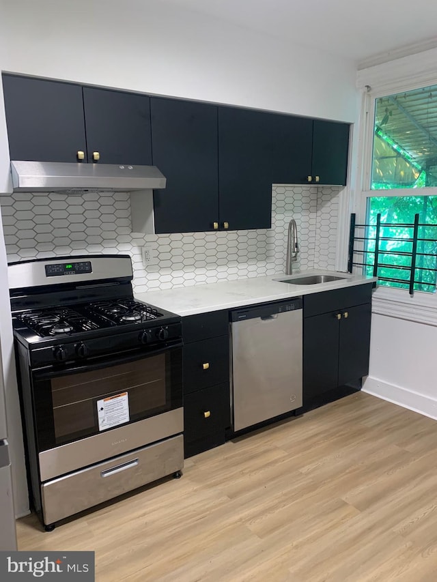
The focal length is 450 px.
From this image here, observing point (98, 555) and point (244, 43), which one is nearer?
point (98, 555)

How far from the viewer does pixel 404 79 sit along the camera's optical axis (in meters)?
3.15

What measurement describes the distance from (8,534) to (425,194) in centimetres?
308

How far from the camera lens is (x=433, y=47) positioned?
9.66ft

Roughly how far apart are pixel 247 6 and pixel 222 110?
0.56 m

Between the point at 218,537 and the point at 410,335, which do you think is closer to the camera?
the point at 218,537

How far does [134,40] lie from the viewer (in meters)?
2.34

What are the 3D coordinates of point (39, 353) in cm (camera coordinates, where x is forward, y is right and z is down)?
(192, -77, 27)

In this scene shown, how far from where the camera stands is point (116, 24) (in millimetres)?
2270

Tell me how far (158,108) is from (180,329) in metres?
1.24

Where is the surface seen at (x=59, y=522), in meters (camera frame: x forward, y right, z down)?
(2.12, -0.76, 1.10)

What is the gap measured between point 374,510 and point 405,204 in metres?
2.13

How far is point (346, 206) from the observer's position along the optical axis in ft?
11.8

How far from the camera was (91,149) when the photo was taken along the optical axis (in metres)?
2.29

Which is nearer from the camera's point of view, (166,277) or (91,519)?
(91,519)

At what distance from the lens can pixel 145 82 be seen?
94.3 inches

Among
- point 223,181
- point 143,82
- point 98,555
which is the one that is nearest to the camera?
point 98,555

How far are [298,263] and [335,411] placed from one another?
119 cm

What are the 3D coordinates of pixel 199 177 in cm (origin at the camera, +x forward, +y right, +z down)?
(271, -11, -69)

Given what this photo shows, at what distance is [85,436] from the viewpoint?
210cm

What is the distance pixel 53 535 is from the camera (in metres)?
2.04

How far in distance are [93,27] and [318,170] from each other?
1.81m

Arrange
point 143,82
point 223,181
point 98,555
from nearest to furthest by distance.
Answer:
point 98,555, point 143,82, point 223,181
